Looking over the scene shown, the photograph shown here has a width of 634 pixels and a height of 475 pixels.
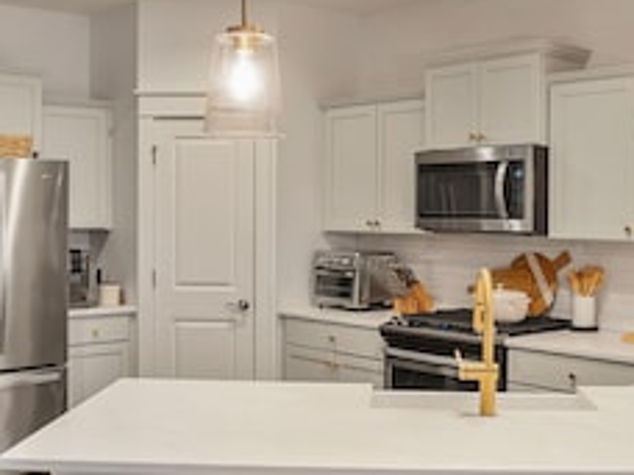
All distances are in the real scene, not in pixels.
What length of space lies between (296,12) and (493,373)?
3.64 meters

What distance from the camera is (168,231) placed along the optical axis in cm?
592

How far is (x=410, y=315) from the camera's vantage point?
523cm

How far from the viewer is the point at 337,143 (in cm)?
605

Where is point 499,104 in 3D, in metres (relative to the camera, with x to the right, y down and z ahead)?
(0.89, -0.65, 5.04)

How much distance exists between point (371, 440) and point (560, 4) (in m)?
3.32

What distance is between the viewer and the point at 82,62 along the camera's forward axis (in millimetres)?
6512

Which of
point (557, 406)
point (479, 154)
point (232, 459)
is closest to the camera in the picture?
point (232, 459)

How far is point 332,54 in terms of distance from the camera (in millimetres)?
6207

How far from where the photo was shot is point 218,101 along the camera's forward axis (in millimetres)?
2775

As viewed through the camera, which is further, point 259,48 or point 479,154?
point 479,154

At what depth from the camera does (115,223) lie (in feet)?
20.5

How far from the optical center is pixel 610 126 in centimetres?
461

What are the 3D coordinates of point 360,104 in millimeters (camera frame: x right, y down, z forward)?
(247, -749, 5881)

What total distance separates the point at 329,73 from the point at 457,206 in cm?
144

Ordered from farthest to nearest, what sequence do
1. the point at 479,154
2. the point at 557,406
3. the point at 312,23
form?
the point at 312,23 → the point at 479,154 → the point at 557,406

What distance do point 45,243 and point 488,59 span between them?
8.08 ft

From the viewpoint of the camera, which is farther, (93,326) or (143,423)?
(93,326)

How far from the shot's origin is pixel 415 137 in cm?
558

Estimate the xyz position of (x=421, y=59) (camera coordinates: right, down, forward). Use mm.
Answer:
(601, -1014, 5966)

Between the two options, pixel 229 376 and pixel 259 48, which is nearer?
pixel 259 48

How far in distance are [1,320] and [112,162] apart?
132cm

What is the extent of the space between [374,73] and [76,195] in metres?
1.91
